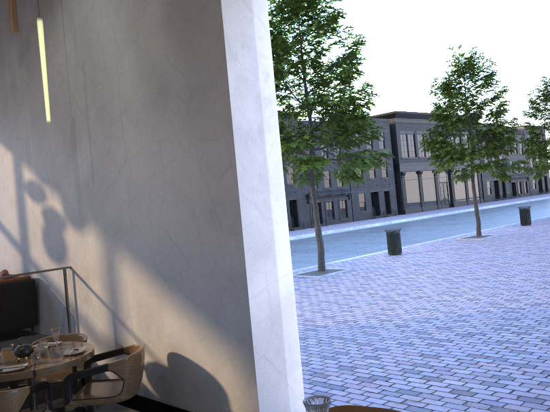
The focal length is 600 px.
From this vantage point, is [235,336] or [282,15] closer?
[235,336]

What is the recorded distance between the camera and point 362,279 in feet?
44.8

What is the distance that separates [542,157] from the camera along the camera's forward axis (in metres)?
26.0

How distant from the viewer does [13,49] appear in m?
7.57

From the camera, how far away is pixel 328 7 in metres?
14.8

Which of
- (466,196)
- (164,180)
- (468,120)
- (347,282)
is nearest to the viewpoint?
(164,180)

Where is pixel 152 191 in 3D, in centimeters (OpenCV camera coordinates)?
(-111, -14, 549)

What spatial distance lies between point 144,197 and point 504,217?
30674 millimetres

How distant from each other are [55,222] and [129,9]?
2773 millimetres

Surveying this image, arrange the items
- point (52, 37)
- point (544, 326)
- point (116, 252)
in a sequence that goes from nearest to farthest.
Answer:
point (116, 252) → point (52, 37) → point (544, 326)

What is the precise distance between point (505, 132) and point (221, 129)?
1789 cm

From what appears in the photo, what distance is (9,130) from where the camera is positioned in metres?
7.83

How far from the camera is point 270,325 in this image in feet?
15.7

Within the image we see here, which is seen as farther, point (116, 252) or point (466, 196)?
point (466, 196)

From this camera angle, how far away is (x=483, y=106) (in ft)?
67.5

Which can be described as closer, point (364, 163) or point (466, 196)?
point (364, 163)

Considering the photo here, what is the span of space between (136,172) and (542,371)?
14.7 ft

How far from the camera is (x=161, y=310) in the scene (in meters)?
5.53

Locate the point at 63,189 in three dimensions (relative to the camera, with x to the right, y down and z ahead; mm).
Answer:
(-2384, -193, 6807)

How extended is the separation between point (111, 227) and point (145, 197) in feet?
2.42

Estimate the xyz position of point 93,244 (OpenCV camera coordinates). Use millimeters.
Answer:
(-1915, 408, 6382)

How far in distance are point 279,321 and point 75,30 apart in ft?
12.6

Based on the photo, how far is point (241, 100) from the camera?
470cm
